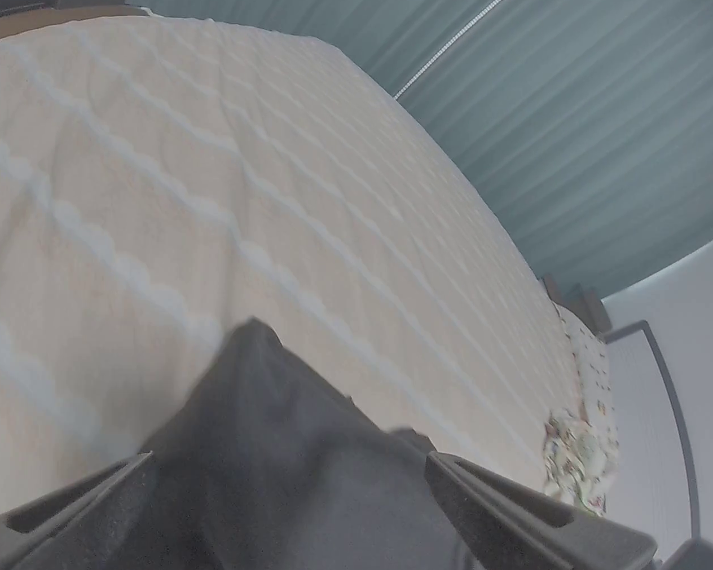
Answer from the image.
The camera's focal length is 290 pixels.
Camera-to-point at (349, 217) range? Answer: It's about 31.8 centimetres away.
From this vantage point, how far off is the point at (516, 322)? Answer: 65.4 centimetres, roughly.
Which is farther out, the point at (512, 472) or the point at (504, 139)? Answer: That would be the point at (504, 139).
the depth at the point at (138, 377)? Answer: The depth is 11.1 centimetres.
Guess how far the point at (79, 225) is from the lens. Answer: I'd estimate 11.8 centimetres.
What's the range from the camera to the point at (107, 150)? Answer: Approximately 15.2 centimetres.
